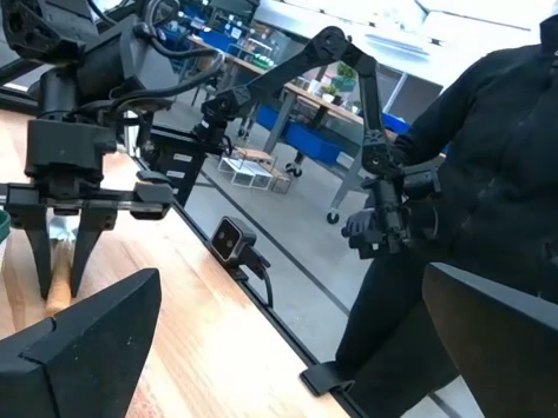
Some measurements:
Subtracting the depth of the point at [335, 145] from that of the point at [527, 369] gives -347.8 cm.
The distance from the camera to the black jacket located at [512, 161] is 59.6 cm.
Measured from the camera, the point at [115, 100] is 30.1 cm away.
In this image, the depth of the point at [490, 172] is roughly 62.6 cm.
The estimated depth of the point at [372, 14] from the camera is 460.5 cm.
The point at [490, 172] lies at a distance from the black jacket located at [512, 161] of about 3.7 cm.
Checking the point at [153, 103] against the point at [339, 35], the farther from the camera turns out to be the point at [339, 35].
